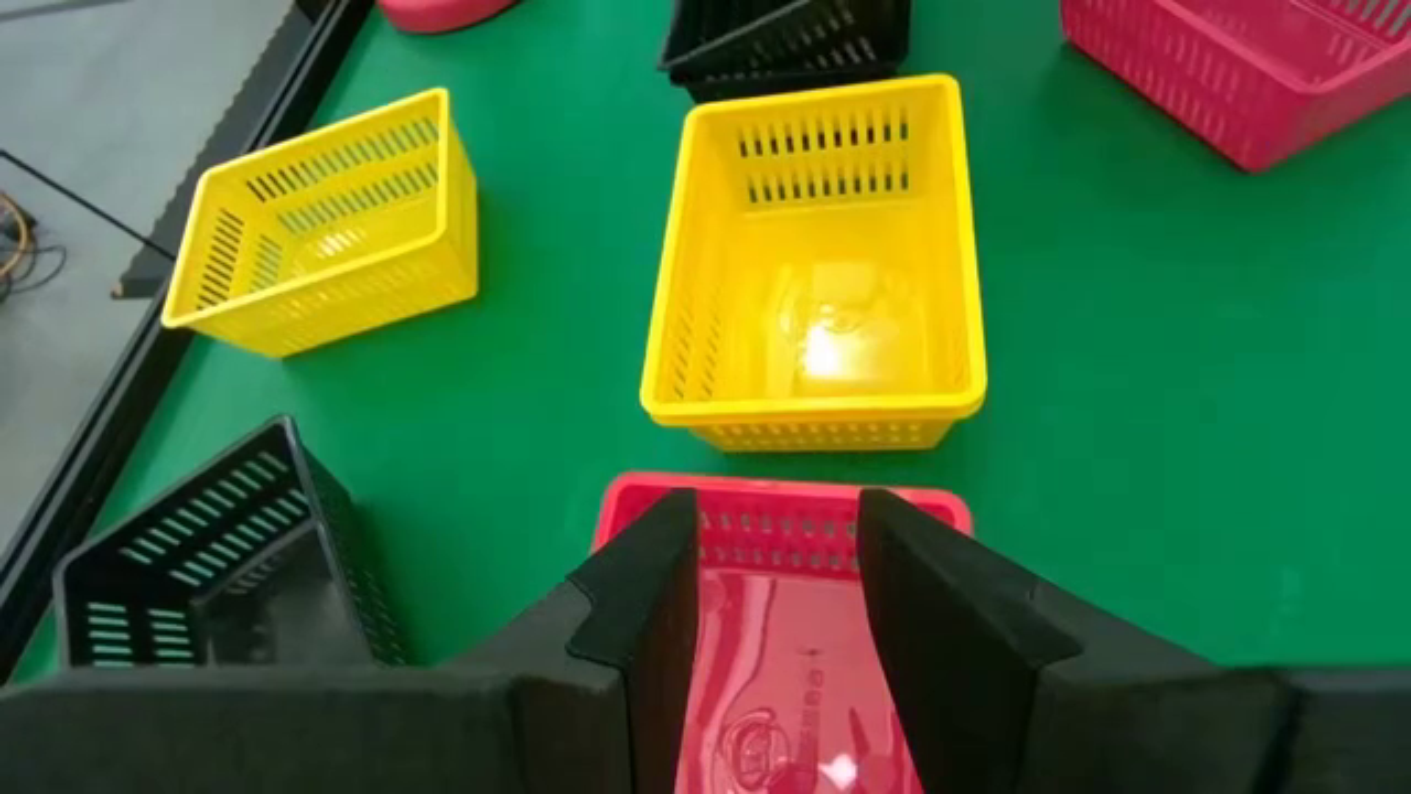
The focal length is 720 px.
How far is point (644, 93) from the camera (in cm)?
43.8
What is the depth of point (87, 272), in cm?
202.6
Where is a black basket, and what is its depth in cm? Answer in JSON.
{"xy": [752, 47], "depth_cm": 33.2}
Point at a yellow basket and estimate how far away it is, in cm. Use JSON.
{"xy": [816, 342], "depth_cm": 32.0}
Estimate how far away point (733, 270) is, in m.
0.339
